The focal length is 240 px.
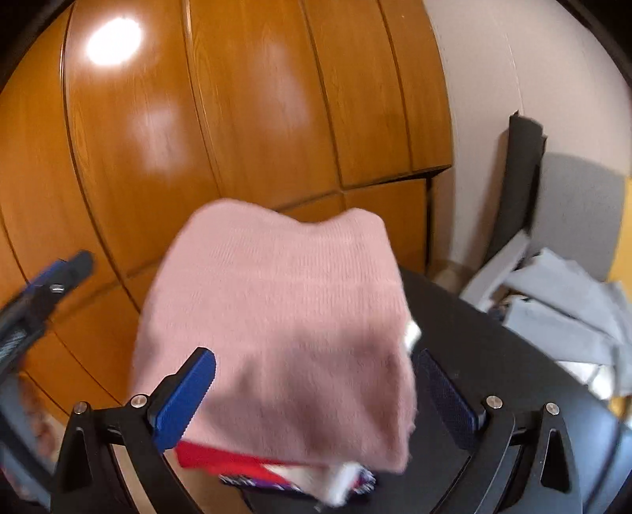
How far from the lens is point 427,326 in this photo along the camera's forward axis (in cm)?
46.3

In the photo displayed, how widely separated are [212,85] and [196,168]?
0.813 ft

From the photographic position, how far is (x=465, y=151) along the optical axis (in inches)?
38.44

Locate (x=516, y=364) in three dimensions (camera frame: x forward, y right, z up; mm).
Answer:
(317, 373, -163)

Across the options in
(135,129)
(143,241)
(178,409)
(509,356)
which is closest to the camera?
(178,409)

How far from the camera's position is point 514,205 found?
0.838m

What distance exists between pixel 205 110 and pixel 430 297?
29.71 inches

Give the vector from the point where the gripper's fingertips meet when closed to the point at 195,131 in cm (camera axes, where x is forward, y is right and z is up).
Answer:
(37.8, -32.1, 42.4)

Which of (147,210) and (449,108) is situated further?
(449,108)

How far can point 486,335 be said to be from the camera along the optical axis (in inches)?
15.53

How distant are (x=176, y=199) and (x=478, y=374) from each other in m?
0.802

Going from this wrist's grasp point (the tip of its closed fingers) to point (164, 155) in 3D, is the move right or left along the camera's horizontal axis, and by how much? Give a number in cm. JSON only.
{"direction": "left", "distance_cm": 40.0}

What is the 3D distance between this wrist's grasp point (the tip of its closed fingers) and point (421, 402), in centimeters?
31.6

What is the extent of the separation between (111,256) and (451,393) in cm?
76.9

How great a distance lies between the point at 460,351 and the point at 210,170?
2.407ft

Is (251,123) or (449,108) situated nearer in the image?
(251,123)

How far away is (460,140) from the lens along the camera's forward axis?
96.5 cm

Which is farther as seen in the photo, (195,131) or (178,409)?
(195,131)

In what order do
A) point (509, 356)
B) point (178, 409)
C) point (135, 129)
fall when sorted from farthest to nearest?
point (135, 129), point (509, 356), point (178, 409)

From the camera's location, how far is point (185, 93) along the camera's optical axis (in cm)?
43.9

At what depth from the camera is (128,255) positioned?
1.766 feet

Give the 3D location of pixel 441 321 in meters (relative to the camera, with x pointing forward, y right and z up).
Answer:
(0.463, 0.266, -0.093)

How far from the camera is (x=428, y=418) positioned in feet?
1.005

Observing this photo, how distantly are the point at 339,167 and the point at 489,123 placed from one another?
0.840 m

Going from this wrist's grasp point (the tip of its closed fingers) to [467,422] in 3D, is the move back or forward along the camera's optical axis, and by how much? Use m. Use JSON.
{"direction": "back", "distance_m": 0.073}

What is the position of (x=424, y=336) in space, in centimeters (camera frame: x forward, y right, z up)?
(44.4, 21.7, -11.9)

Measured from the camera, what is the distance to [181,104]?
1.480 ft
